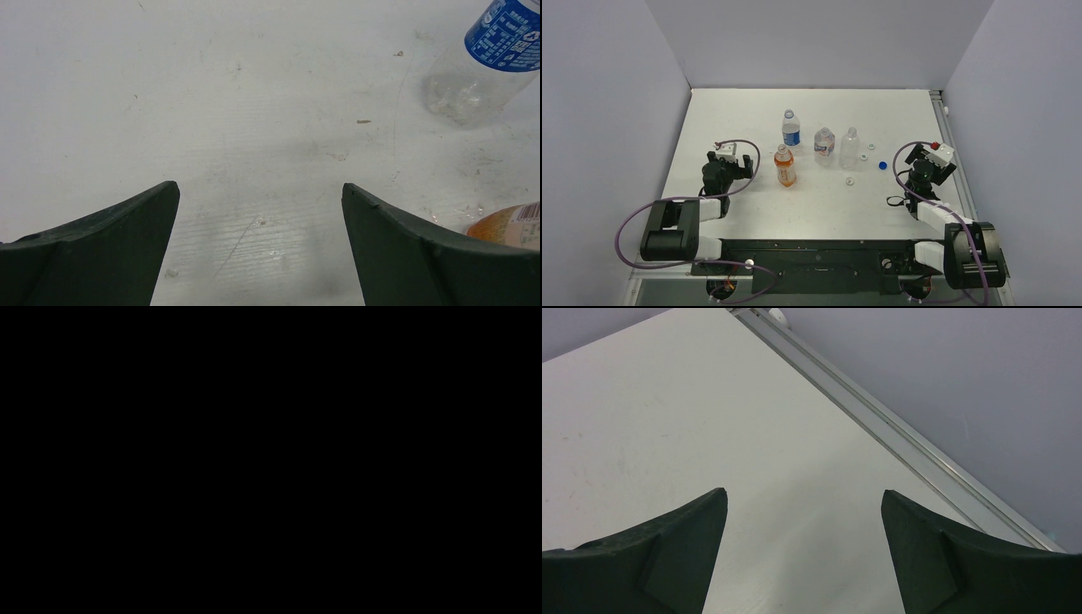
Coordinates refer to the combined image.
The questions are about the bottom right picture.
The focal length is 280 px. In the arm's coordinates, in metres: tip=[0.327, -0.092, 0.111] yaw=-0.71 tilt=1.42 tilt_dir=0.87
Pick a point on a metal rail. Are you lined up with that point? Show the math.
Metal rail: pixel (898, 429)
Where the gripper would land, going straight down: (812, 546)
Error right in the image ≈ 0.101 m
Error up in the image ≈ 0.140 m
Image right, in the arm's axes = (cos(yaw), sin(yaw)) = (cos(-0.71), sin(-0.71)) = (0.758, -0.652)
Image up, in the arm's axes = (-sin(yaw), cos(yaw)) = (0.652, 0.758)
Move = error right × image right + error up × image up = 0.101 × (0.758, -0.652) + 0.140 × (0.652, 0.758) = (0.168, 0.040) m
Goal = tip + move = (0.327, -0.092) + (0.168, 0.040) = (0.495, -0.052) m
Distance to move = √(0.168² + 0.040²) = 0.173 m
Lined up (within 0.02 m)? 0.173 ≥ 0.02, so no
